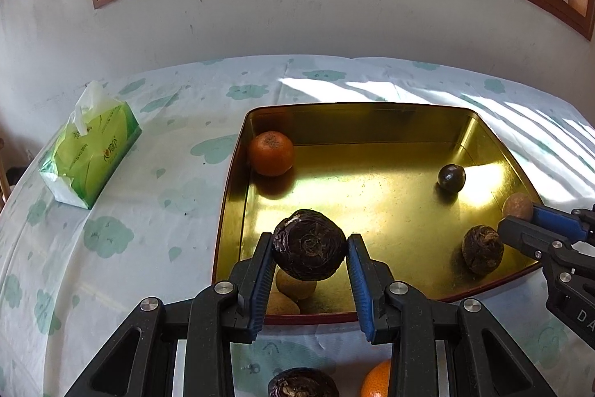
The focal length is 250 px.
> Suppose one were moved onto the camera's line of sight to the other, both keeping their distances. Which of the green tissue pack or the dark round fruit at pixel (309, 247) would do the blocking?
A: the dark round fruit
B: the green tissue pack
A
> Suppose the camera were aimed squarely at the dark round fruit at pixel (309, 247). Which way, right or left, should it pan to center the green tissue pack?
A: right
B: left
B
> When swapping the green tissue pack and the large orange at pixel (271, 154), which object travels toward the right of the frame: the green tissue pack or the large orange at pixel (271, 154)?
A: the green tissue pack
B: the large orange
A
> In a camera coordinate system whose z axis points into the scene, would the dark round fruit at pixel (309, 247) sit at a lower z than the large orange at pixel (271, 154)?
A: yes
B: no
A
